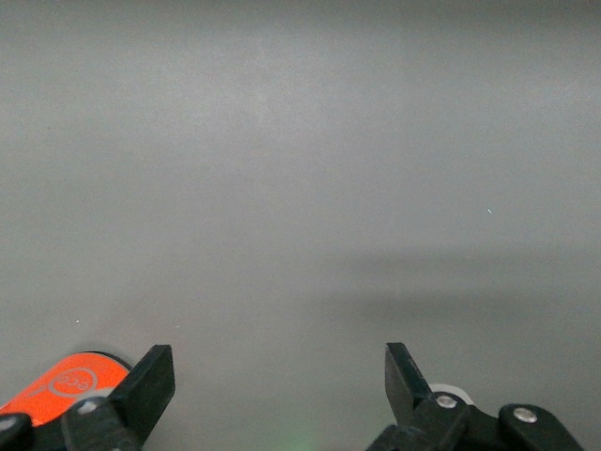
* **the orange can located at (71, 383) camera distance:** 57.3 cm
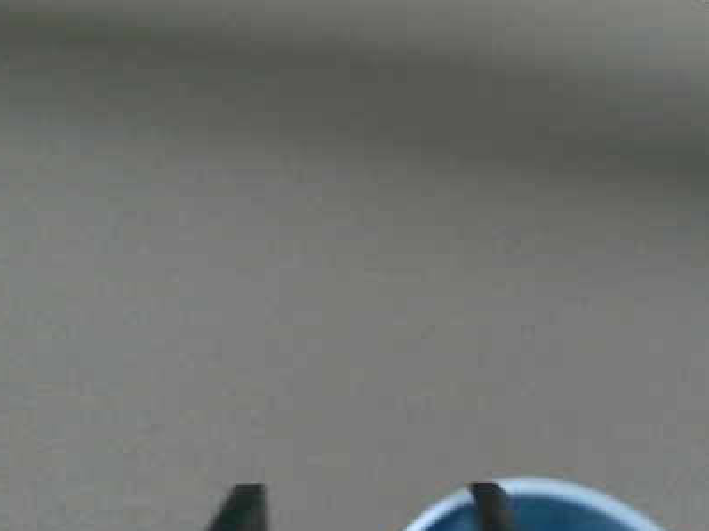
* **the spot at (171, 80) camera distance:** 41.3 cm
